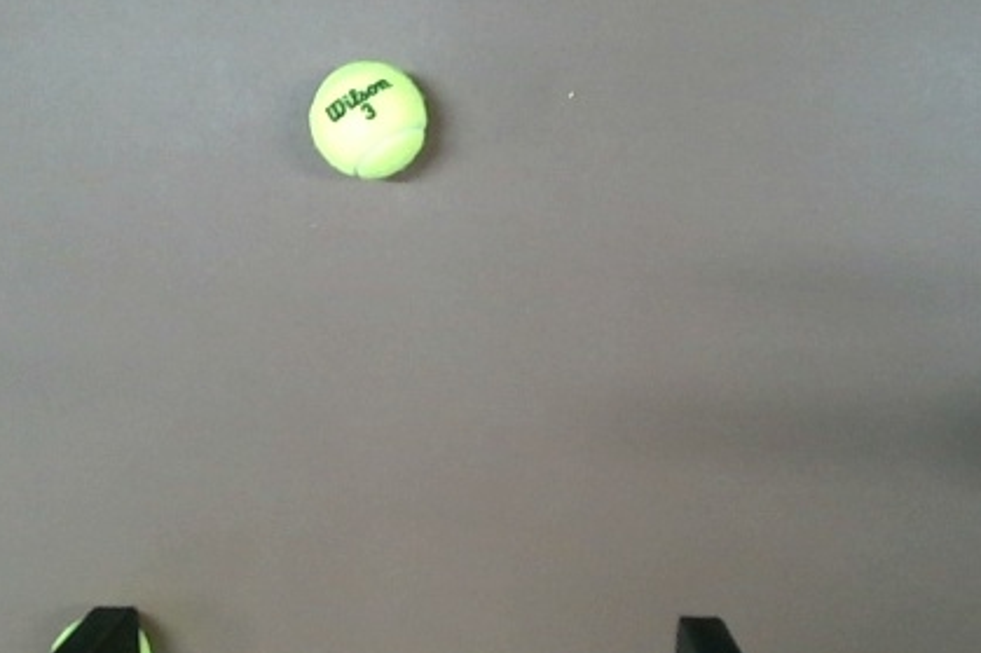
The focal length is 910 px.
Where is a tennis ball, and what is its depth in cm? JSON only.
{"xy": [368, 115], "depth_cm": 51.5}
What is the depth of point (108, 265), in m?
0.605
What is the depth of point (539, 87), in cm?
56.1
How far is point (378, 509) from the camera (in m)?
0.620
